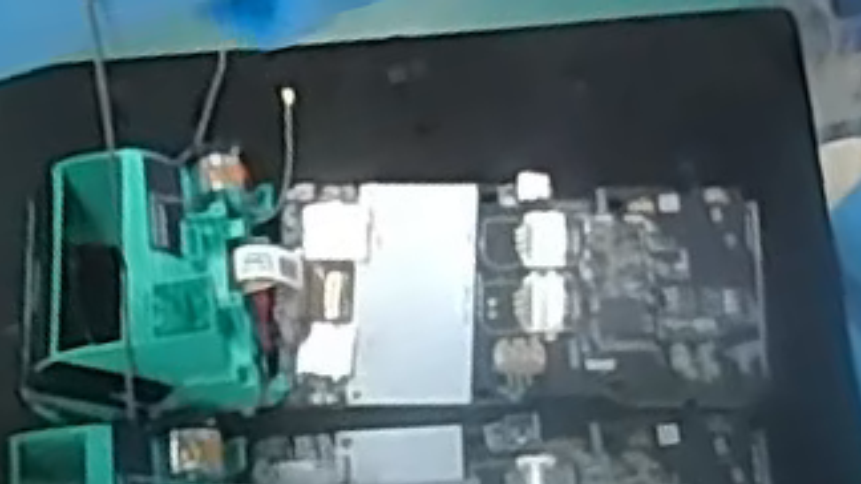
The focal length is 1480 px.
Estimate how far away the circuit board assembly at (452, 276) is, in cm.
38.7
